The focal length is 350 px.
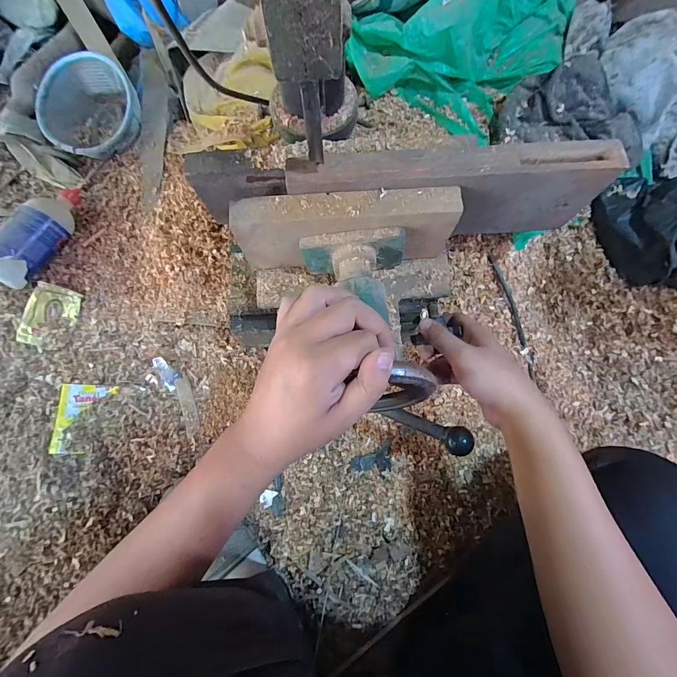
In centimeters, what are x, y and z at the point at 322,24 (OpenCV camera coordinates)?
(-0.8, -15.6, 17.6)

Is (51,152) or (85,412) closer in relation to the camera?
(85,412)

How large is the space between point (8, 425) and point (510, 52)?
3.208 ft

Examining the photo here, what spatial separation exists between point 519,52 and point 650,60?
0.586 ft

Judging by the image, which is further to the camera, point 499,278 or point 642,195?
point 642,195

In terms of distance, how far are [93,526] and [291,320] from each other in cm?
47.9

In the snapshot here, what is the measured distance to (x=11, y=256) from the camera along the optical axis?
0.54 meters

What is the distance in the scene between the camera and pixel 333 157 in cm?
32.6

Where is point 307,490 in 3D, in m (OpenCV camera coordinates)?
(-0.044, 0.216, 0.504)

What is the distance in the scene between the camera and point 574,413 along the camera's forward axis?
1.685 ft

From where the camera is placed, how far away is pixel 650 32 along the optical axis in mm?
516

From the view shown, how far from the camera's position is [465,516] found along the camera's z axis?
50.0 centimetres

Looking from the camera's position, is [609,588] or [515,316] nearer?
[609,588]

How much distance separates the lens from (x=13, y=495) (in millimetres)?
517

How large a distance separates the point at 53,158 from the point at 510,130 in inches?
31.06

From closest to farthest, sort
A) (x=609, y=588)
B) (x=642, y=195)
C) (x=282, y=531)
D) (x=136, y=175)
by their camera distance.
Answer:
1. (x=609, y=588)
2. (x=282, y=531)
3. (x=642, y=195)
4. (x=136, y=175)

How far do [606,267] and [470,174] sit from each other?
0.41 metres

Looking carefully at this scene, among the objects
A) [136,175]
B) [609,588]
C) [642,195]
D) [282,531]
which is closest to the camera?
[609,588]

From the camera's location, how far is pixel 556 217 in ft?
1.26

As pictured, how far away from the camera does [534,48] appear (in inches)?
21.88

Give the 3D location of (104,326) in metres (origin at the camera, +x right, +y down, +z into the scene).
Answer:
(-0.377, -0.019, 0.571)

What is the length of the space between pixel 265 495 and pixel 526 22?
82.2cm

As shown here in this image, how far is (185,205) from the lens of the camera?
485 mm
